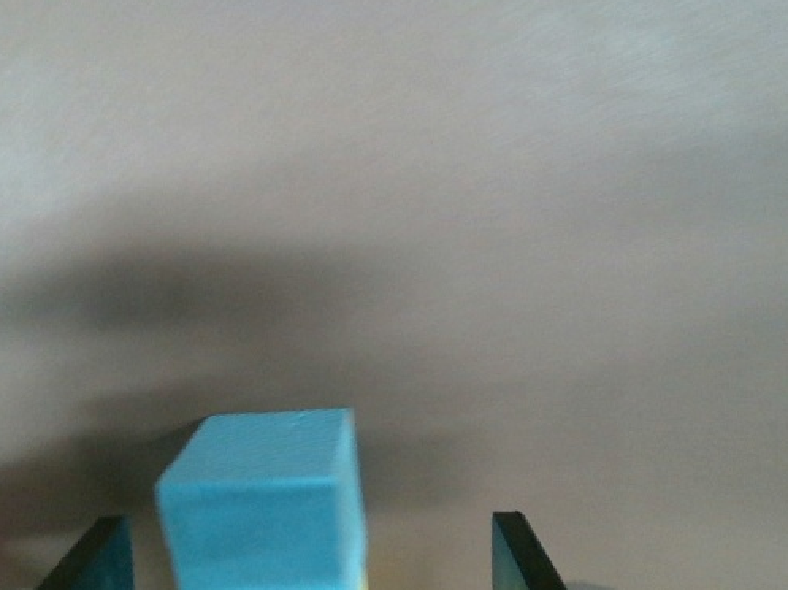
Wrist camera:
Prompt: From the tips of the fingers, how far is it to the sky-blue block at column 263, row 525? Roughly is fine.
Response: 2 centimeters

